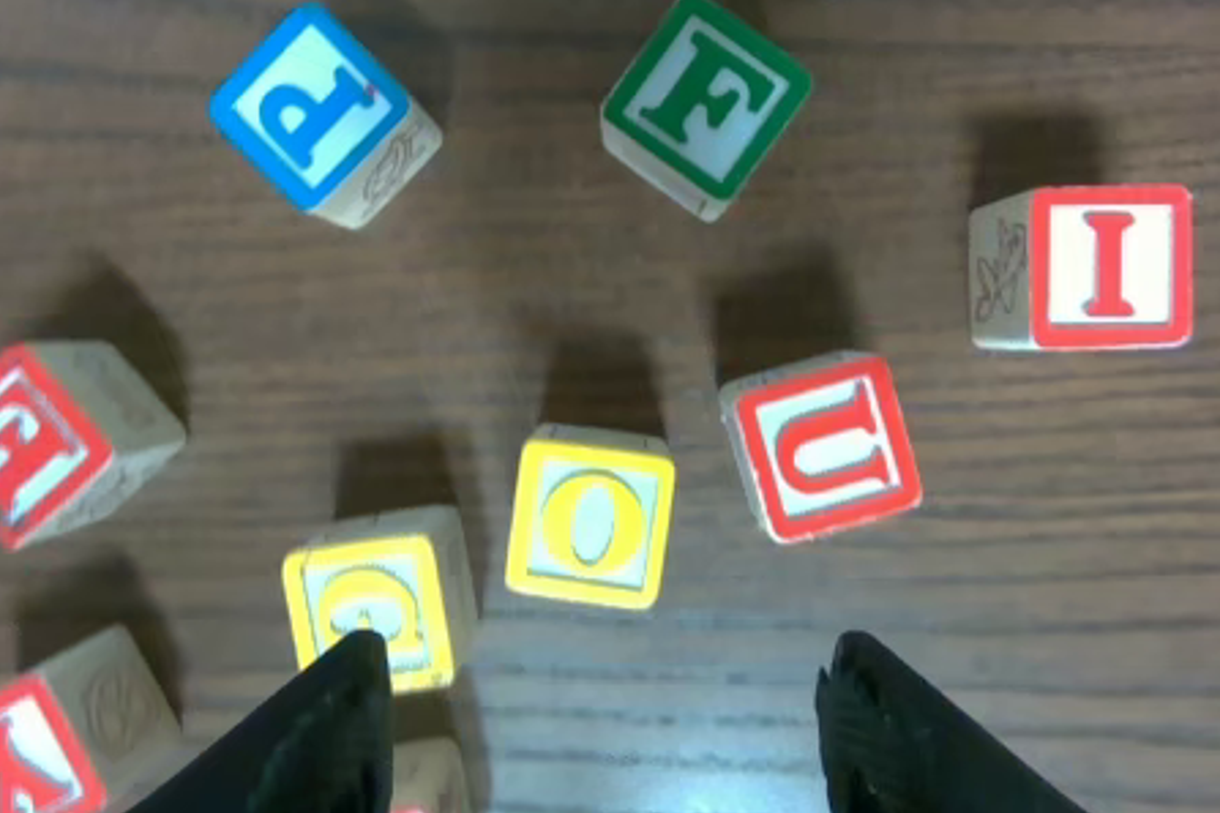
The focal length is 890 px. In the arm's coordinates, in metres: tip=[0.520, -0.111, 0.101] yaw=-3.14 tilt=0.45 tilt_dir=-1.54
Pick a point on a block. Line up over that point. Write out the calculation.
Block: at (710, 94)
Going straight down, the gripper lands at: (597, 546)
Error right in the image ≈ 0.019 m
Error up in the image ≈ 0.085 m
Image right, in the arm's axes = (cos(yaw), sin(yaw)) = (cos(-3.14), sin(-3.14)) = (-1.000, -0.002)
Image up, in the arm's axes = (-sin(yaw), cos(yaw)) = (0.002, -1.000)
Move = error right × image right + error up × image up = 0.019 × (-1.000, -0.002) + 0.085 × (0.002, -1.000) = (-0.019, -0.085) m
Target = tip + move = (0.520, -0.111) + (-0.019, -0.085) = (0.501, -0.196) m
Length of the move = √((-0.019)² + (-0.085)²) = 0.087 m
Lined up already (within 0.02 m)? 0.087 ≥ 0.02, so no
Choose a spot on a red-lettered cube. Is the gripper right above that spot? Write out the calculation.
Red-lettered cube: at (55, 435)
Going straight down, the gripper lands at: (597, 546)
Error right in the image ≈ -0.106 m
Error up in the image ≈ 0.019 m
Image right, in the arm's axes = (cos(yaw), sin(yaw)) = (cos(-3.14), sin(-3.14)) = (-1.000, -0.002)
Image up, in the arm's axes = (-sin(yaw), cos(yaw)) = (0.002, -1.000)
Move = error right × image right + error up × image up = -0.106 × (-1.000, -0.002) + 0.019 × (0.002, -1.000) = (0.106, -0.019) m
Target = tip + move = (0.520, -0.111) + (0.106, -0.019) = (0.626, -0.130) m
Length of the move = √(0.106² + (-0.019)²) = 0.108 m
Lined up (within 0.02 m)? 0.108 ≥ 0.02, so no
